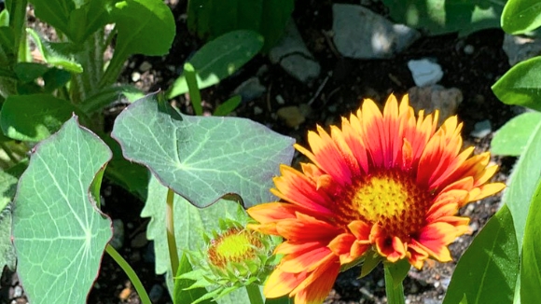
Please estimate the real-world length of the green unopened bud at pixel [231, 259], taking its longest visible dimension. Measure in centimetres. approx. 2.6cm
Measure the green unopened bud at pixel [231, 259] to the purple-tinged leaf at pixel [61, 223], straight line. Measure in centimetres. approx. 8.3cm
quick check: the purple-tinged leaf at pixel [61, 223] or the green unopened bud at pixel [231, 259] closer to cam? the green unopened bud
